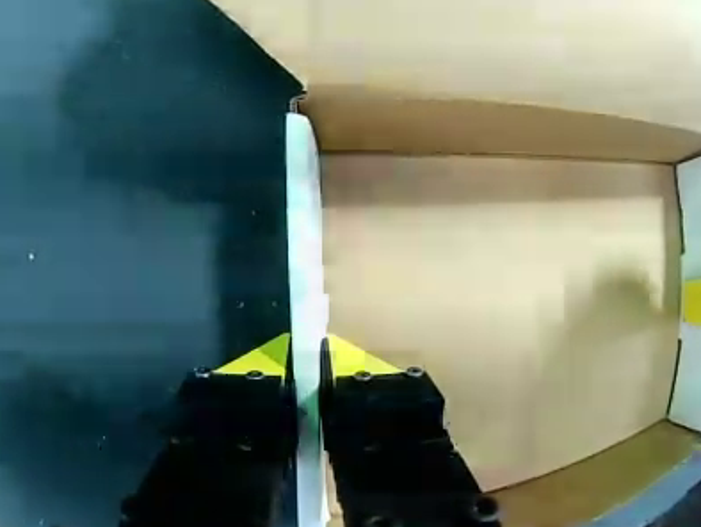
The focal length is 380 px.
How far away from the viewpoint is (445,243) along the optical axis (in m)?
0.121

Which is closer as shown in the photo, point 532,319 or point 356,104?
point 356,104

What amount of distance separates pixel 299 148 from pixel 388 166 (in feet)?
0.119

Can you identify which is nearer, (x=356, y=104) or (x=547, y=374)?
(x=356, y=104)

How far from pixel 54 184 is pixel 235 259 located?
0.255 ft

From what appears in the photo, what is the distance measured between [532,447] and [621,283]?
0.074 m

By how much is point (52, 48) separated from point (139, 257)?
102mm

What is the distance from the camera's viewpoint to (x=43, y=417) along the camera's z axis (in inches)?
4.27

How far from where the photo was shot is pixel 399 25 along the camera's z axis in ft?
0.224

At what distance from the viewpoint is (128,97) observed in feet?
0.352

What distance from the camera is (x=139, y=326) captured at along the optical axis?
11.2 cm

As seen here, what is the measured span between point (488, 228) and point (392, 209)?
3.4 centimetres

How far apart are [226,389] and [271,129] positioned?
0.081 m

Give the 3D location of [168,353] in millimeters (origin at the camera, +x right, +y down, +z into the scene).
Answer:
(-60, 32, 114)

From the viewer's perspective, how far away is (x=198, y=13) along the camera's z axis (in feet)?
0.356

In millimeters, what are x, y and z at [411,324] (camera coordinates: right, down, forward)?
(20, 20, 121)

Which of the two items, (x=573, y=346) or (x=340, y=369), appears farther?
(x=573, y=346)

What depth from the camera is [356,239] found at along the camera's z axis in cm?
11.9

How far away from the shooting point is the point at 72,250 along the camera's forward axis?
0.353ft

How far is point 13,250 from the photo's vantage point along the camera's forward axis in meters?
0.104

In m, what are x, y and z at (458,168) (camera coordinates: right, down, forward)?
(0.037, -0.031, 0.121)
